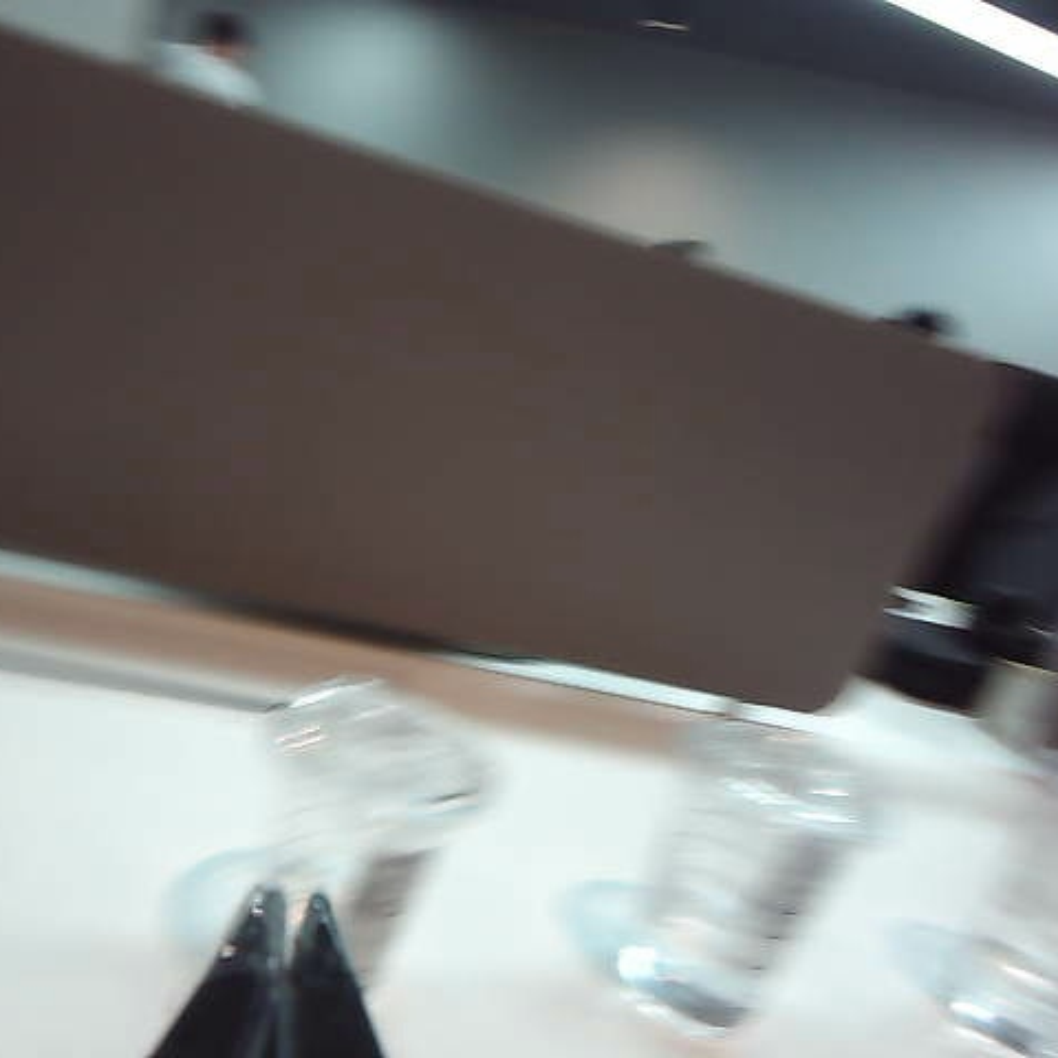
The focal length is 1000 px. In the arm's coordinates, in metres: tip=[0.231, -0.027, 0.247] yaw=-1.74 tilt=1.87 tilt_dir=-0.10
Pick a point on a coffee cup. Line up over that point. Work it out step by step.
Coffee cup: pixel (743, 865)
Going straight down, the gripper lands: below the picture
Gap right in the picture ≈ 0.202 m
Gap up in the picture ≈ 0.319 m
Picture right, in the arm's axes = (cos(yaw), sin(yaw)) = (cos(-1.74), sin(-1.74)) = (-0.168, -0.986)
Picture up, in the arm's axes = (-sin(yaw), cos(yaw)) = (0.986, -0.168)
Move = gap right · picture right + gap up · picture up = 0.202 · (-0.168, -0.986) + 0.319 · (0.986, -0.168) = (0.281, -0.253) m
Target = tip + move = (0.231, -0.027) + (0.281, -0.253) = (0.512, -0.280) m
Distance to move = √(0.281² + (-0.253)²) = 0.378 m
Already lined up (within 0.02 m)? 0.378 ≥ 0.02, so no
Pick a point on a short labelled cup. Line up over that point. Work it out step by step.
Short labelled cup: pixel (366, 803)
Going straight down, the gripper lands: below the picture
Gap right in the picture ≈ 0.030 m
Gap up in the picture ≈ 0.273 m
Picture right, in the arm's axes = (cos(yaw), sin(yaw)) = (cos(-1.74), sin(-1.74)) = (-0.168, -0.986)
Picture up, in the arm's axes = (-sin(yaw), cos(yaw)) = (0.986, -0.168)
Move = gap right · picture right + gap up · picture up = 0.030 · (-0.168, -0.986) + 0.273 · (0.986, -0.168) = (0.264, -0.075) m
Target = tip + move = (0.231, -0.027) + (0.264, -0.075) = (0.495, -0.102) m
Distance to move = √(0.264² + (-0.075)²) = 0.274 m
Already lined up (within 0.02 m)? 0.274 ≥ 0.02, so no
